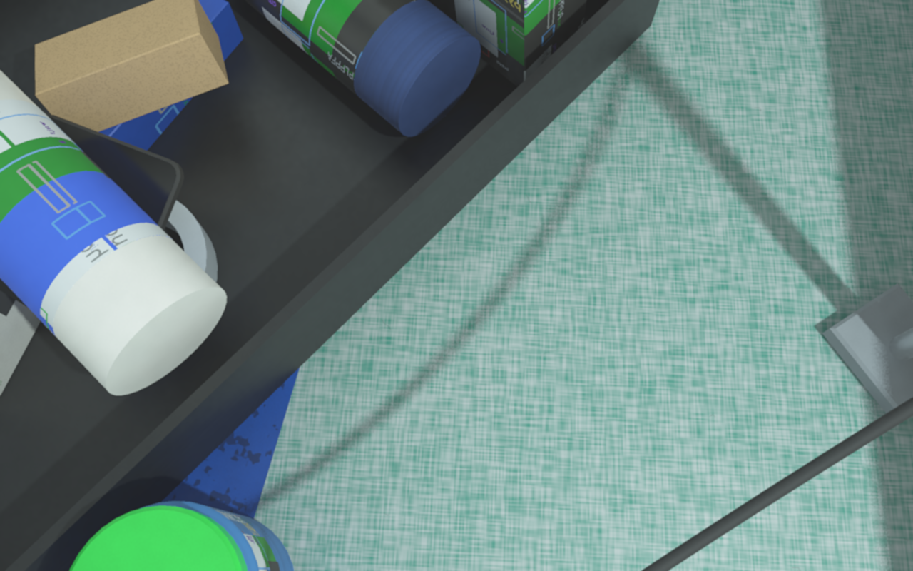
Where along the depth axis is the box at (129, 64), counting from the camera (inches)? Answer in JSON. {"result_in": 19.0}
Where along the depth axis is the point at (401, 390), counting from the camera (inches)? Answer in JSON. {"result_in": 20.0}
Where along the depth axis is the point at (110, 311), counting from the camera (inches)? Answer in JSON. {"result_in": 15.5}
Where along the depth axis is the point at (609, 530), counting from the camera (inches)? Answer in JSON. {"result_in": 18.9}
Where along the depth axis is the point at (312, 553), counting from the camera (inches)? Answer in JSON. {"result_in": 18.7}
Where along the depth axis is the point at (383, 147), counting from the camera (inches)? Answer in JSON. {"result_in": 21.9}
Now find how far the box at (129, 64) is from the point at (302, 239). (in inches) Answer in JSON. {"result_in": 5.7}
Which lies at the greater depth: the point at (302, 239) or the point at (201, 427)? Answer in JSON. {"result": "point at (302, 239)"}
